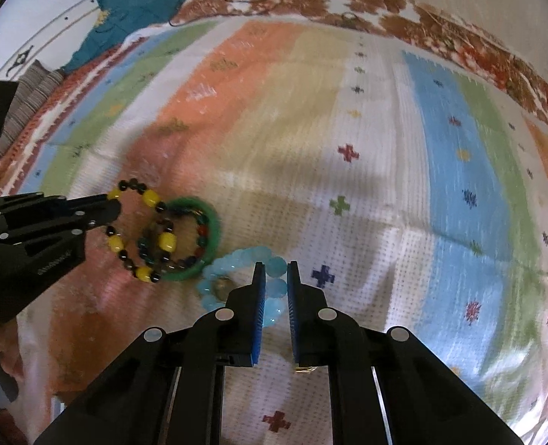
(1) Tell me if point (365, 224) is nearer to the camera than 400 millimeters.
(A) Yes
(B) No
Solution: A
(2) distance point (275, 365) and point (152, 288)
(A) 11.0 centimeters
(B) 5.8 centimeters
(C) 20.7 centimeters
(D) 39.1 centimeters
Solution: A
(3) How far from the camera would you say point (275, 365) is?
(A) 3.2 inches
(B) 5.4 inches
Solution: B
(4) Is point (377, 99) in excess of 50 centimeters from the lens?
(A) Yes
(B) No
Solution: B
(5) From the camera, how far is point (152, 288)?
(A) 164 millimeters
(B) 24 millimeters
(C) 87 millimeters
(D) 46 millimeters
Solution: A
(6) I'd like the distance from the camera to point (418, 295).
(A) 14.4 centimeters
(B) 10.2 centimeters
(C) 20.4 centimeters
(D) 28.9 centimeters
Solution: A
